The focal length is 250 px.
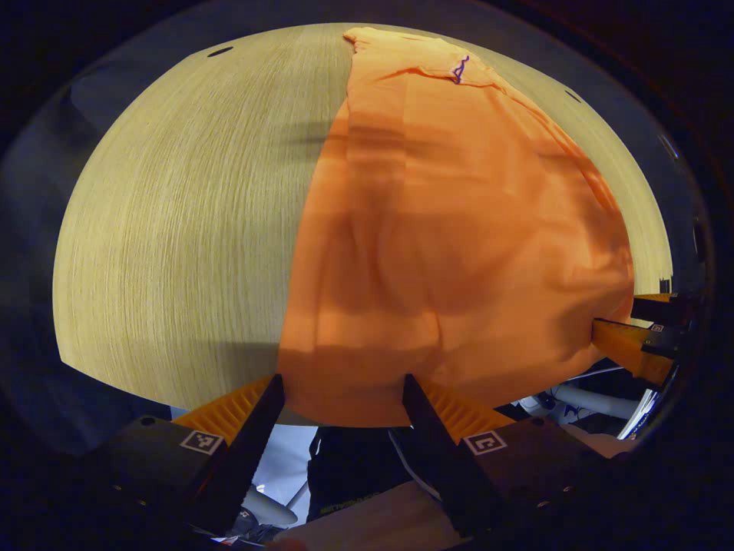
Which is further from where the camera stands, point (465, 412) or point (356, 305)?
point (356, 305)

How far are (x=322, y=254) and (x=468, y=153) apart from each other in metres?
0.154

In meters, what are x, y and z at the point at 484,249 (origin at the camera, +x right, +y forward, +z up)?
(0.083, 0.159, 0.021)

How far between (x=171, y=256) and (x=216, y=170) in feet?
0.287

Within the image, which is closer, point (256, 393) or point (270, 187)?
point (256, 393)

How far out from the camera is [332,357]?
0.472 ft

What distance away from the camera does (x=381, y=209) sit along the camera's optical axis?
156 millimetres

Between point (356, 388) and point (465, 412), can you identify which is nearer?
point (465, 412)

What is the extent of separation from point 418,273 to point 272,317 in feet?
0.332

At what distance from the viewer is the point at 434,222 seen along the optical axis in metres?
0.159

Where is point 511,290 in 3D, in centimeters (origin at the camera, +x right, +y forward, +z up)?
(10.8, 16.1, -1.1)

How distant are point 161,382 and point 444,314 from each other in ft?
0.785

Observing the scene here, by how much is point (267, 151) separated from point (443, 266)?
165 millimetres

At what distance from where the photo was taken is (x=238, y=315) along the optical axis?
0.149 metres

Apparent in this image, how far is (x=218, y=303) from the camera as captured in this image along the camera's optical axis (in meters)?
0.148

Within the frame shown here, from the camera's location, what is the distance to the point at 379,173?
158 millimetres

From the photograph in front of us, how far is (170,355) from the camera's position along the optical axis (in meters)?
0.140

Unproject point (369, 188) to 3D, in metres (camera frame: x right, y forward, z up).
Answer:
(0.003, 0.157, 0.067)

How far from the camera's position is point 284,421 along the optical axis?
147 millimetres

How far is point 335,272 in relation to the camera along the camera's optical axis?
153mm

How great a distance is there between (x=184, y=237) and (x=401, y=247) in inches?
6.37
